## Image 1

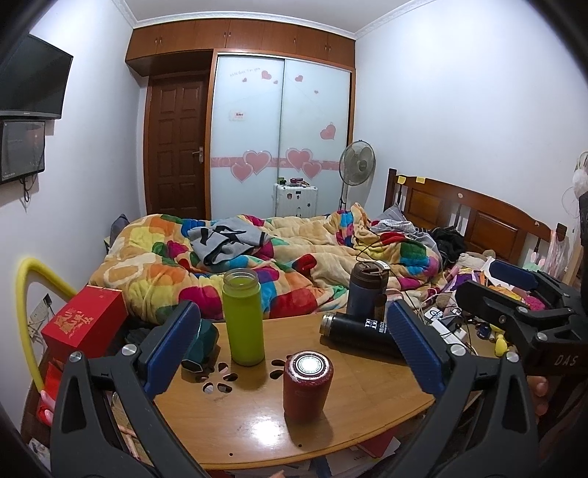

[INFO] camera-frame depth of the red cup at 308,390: 0.7 feet
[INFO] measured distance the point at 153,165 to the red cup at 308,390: 9.7 feet
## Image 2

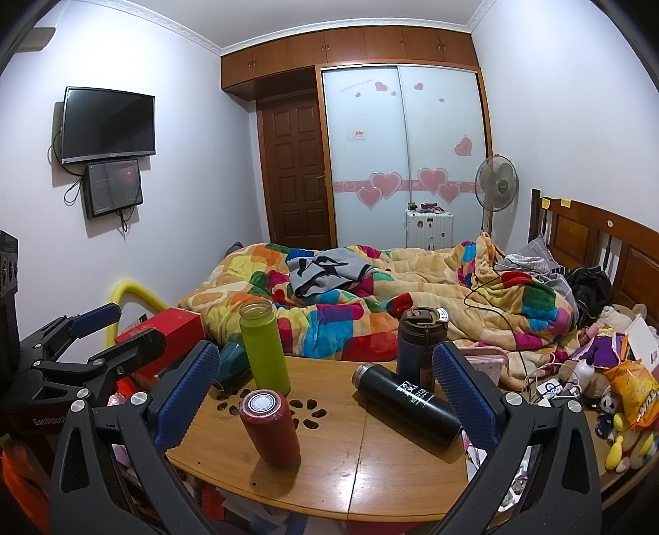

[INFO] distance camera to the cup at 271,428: 0.8 feet
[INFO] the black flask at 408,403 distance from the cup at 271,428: 0.7 feet
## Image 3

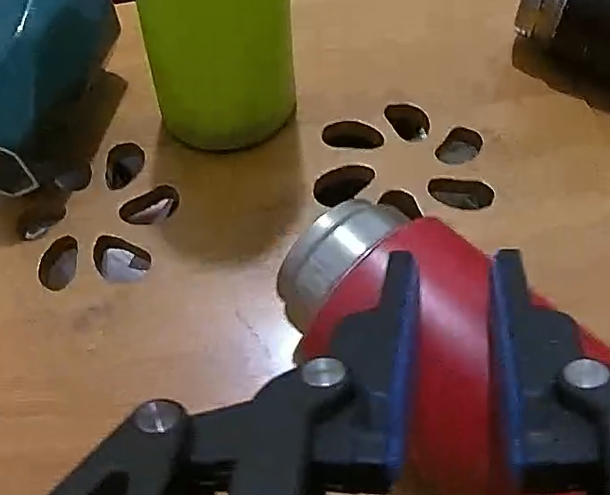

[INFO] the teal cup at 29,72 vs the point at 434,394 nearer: The point at 434,394
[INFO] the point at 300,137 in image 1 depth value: 7.2 feet
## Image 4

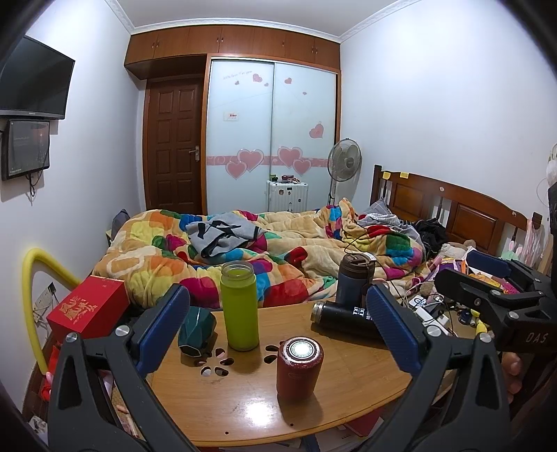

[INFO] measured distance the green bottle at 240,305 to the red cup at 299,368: 0.5 feet
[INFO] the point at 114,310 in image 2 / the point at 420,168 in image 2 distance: 7.5 feet
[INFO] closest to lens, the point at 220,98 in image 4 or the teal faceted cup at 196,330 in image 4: The teal faceted cup at 196,330 in image 4
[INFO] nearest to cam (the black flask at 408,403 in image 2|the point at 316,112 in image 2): The black flask at 408,403 in image 2
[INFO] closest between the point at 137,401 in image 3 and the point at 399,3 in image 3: The point at 137,401 in image 3
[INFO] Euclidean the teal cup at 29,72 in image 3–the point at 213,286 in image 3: 0.4 feet
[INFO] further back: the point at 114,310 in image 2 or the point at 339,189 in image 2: The point at 339,189 in image 2
